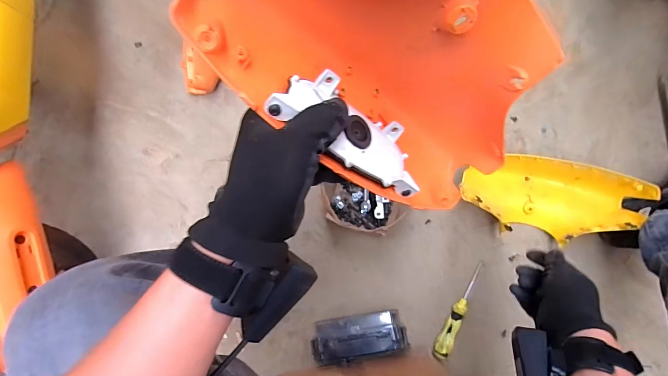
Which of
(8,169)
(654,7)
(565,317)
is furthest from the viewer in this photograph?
(654,7)

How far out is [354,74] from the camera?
1.011 ft

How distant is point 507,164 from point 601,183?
6.29 inches

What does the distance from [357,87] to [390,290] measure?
1.692 feet

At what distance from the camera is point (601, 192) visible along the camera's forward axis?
0.631 m

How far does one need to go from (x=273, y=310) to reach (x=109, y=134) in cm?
73.7

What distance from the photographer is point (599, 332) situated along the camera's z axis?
35.5cm

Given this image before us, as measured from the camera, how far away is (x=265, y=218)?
0.705 ft

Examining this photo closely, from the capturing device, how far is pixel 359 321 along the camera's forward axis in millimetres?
675

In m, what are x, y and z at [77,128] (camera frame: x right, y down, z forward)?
(-0.605, -0.140, 0.801)

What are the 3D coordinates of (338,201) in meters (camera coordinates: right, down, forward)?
(0.010, 0.028, 0.727)

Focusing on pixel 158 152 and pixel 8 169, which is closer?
pixel 8 169

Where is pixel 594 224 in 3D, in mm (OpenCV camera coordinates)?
(484, 68, 632)

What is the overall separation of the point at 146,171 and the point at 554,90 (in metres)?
0.905

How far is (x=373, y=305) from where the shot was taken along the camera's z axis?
72.0 centimetres

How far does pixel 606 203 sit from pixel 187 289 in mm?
726

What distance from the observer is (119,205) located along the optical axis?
2.530ft

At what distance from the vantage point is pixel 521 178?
713 mm

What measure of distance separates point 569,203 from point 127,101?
96.1cm

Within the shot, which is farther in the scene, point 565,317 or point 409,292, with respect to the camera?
point 409,292

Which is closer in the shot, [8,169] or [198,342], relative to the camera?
[198,342]

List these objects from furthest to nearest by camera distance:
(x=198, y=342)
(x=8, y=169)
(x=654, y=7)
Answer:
(x=654, y=7) > (x=8, y=169) > (x=198, y=342)

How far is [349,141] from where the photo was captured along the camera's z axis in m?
0.271
